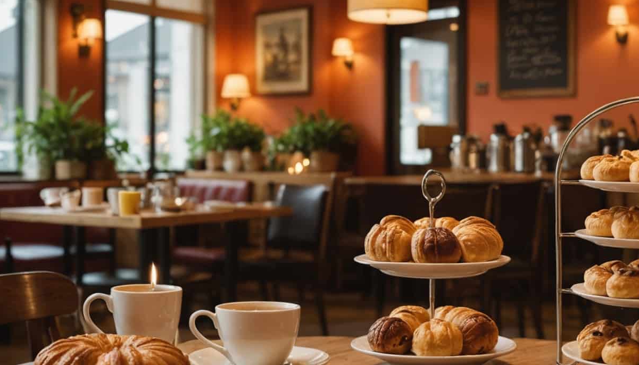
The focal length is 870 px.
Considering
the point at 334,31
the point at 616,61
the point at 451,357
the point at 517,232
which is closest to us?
the point at 451,357

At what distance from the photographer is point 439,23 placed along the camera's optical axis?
8006 mm

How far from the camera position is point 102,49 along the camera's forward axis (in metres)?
8.11

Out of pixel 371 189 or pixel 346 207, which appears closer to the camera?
pixel 371 189

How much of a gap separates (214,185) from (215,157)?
120 cm

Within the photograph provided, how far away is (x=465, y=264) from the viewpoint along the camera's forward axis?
4.20 feet

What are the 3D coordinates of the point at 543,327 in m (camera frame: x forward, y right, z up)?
(5.33, 1.39, -0.90)

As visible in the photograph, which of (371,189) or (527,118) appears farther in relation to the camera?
(527,118)

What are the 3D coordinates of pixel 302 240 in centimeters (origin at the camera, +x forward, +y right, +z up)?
(495, -10, -33)

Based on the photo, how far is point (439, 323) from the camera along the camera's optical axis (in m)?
1.26

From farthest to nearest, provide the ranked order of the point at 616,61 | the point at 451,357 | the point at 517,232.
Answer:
the point at 616,61 > the point at 517,232 > the point at 451,357

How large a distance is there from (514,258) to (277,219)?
142 centimetres

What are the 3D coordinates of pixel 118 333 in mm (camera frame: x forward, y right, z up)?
(1310, -301, -226)

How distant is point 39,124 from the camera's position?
7.00 meters

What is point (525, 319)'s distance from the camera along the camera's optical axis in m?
5.81

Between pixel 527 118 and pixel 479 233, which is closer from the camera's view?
pixel 479 233

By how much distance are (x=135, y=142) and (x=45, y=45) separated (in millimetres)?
1277

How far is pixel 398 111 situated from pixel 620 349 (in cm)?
712

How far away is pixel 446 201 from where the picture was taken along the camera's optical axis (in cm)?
415

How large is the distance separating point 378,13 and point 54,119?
3.18 metres

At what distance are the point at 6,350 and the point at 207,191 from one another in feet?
7.79

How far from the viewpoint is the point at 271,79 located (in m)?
8.74

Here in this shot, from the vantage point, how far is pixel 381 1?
463 cm
